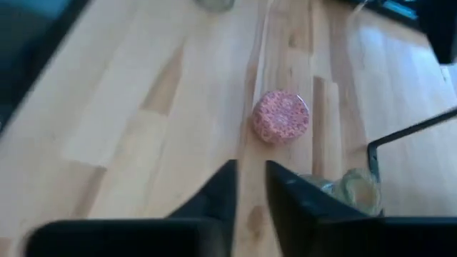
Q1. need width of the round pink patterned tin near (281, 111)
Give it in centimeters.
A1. About 6.5 cm across.

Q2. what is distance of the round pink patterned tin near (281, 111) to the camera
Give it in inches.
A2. About 10.2 in from the camera.

